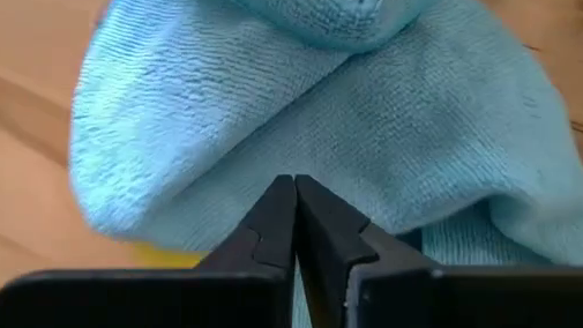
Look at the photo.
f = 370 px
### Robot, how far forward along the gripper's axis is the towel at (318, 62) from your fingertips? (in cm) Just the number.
2.4

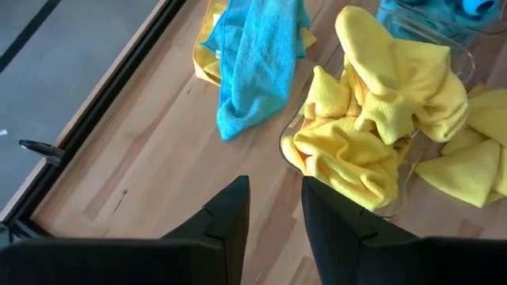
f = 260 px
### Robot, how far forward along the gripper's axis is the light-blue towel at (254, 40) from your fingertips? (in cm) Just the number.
34.4

